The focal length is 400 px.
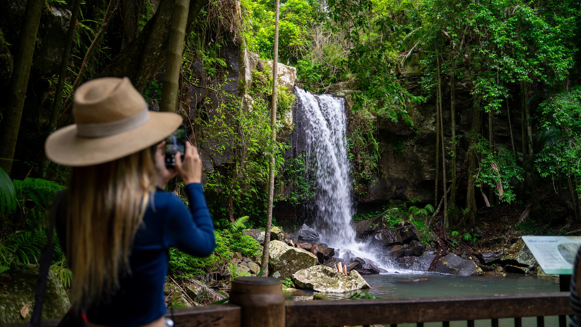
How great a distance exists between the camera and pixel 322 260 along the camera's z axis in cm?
1065

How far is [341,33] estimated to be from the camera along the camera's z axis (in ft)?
56.0

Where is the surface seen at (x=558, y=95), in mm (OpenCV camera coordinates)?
(7748, -1958, 11680)

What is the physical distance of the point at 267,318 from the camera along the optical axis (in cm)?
167

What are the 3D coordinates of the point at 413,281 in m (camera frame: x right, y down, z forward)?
(2.95, 2.83, 9.66)

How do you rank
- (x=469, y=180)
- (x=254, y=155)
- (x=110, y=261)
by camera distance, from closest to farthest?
(x=110, y=261) < (x=254, y=155) < (x=469, y=180)

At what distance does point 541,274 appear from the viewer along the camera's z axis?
10742 mm

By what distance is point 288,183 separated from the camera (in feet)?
44.1

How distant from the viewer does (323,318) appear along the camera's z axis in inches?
71.2

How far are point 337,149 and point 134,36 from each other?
946 centimetres

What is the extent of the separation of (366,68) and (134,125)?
384 cm

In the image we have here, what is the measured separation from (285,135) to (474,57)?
6175mm

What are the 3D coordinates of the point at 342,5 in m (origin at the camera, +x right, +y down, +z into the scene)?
(0.62, -1.88, 4.81)

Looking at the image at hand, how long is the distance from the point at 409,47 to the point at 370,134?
3.99 metres

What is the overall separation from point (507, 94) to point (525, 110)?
7.58 feet

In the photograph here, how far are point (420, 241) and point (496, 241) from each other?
2.65 metres

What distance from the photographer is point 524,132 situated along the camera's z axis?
1430cm

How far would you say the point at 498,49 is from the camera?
1208cm

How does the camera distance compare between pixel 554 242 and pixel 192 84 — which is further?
pixel 192 84

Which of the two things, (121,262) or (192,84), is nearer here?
(121,262)

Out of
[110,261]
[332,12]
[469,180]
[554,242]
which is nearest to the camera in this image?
[110,261]

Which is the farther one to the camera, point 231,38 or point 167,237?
point 231,38

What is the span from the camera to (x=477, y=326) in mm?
6465
